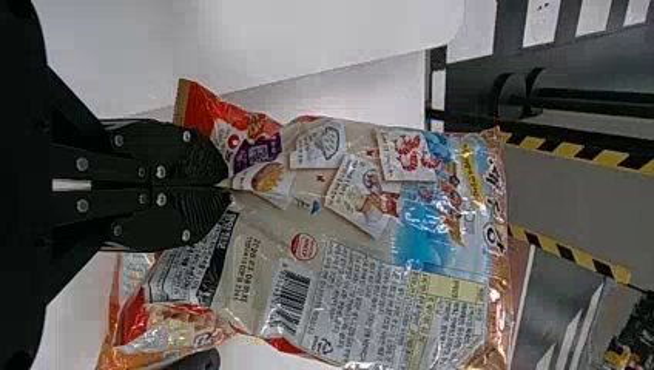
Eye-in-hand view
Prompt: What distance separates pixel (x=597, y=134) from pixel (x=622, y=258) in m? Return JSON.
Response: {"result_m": 1.12}

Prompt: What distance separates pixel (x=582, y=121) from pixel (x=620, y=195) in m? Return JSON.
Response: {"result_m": 0.83}

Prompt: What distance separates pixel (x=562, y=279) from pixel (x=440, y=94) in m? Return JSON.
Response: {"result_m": 3.78}

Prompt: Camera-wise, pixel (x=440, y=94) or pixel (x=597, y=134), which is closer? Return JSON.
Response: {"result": "pixel (x=597, y=134)"}

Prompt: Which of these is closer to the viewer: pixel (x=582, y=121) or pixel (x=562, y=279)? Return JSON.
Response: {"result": "pixel (x=582, y=121)"}

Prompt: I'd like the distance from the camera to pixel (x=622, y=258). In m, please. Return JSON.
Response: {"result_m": 1.76}

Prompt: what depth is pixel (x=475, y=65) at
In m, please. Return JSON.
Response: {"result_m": 1.77}

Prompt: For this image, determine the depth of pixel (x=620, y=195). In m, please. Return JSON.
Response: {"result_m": 1.70}

